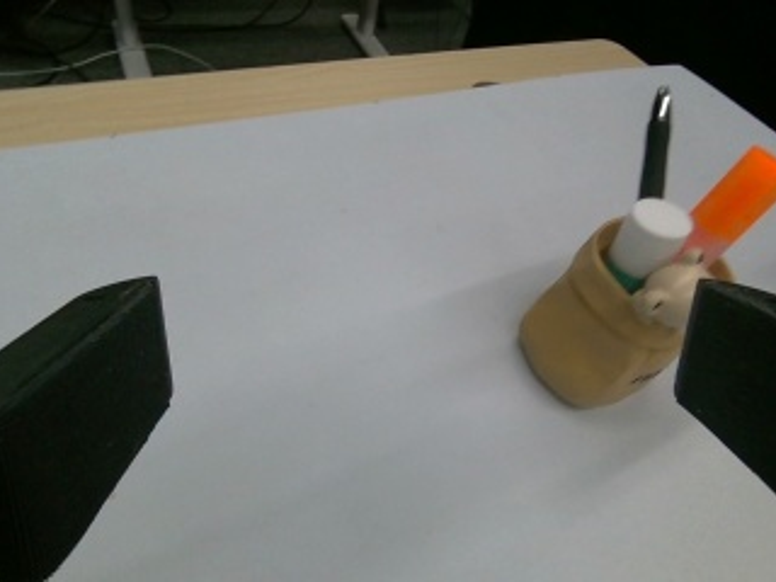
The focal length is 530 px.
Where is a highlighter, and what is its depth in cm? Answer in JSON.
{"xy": [760, 178], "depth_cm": 23.4}
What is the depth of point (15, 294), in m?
0.262
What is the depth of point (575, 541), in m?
0.239
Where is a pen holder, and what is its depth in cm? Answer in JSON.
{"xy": [597, 350], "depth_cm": 25.3}
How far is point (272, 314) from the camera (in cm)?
28.5
